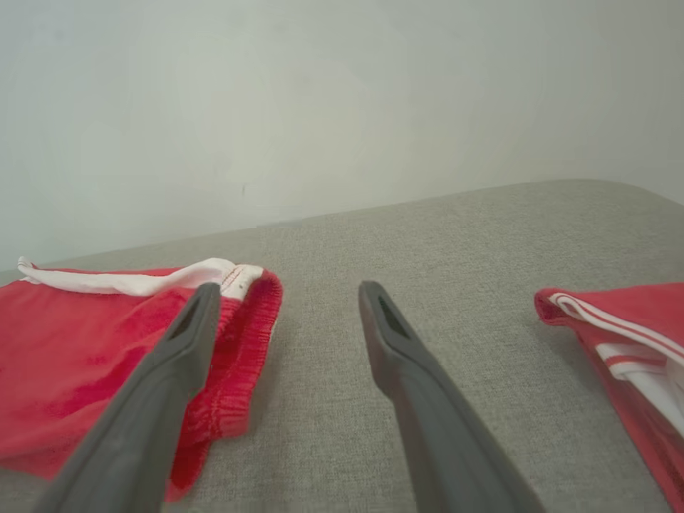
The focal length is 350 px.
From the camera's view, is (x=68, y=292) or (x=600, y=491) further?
(x=68, y=292)

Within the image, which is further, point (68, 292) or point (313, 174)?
point (313, 174)

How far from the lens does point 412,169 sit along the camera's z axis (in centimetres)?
50.8

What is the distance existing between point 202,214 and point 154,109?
0.16 m

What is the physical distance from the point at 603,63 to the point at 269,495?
0.59 meters

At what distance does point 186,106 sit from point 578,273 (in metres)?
0.46

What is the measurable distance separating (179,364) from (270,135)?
0.44 metres

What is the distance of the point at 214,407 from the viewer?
0.14 meters

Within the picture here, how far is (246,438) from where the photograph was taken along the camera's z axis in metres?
0.16

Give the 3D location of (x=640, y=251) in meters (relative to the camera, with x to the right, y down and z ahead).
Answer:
(0.206, -0.004, 0.256)

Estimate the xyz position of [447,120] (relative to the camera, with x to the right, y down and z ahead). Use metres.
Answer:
(0.140, -0.181, 0.478)

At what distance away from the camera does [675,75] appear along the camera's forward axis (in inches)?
18.54

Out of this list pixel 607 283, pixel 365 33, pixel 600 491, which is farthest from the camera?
pixel 365 33

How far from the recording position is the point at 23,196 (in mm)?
470

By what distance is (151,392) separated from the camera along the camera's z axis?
65 mm

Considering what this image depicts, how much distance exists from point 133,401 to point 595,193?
16.13 inches

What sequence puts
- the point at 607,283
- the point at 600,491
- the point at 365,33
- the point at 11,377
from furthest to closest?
the point at 365,33
the point at 607,283
the point at 11,377
the point at 600,491

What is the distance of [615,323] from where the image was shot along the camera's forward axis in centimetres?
15.1

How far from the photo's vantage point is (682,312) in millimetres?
160

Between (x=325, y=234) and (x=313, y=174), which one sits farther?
(x=313, y=174)

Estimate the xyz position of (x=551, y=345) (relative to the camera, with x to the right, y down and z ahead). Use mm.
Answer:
(107, 46, 189)

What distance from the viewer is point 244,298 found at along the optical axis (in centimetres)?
16.8

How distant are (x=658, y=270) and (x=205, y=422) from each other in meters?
0.28
